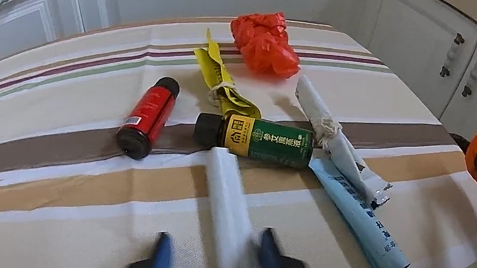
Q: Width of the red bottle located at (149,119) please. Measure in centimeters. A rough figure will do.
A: 2 cm
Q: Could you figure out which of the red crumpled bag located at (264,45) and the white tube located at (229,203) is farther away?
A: the red crumpled bag
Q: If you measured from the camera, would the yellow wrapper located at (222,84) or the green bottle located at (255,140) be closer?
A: the green bottle
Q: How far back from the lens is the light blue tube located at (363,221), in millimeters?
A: 121 mm
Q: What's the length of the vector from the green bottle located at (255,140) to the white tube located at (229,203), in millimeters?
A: 40 mm
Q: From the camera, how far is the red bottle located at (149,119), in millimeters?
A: 153 mm
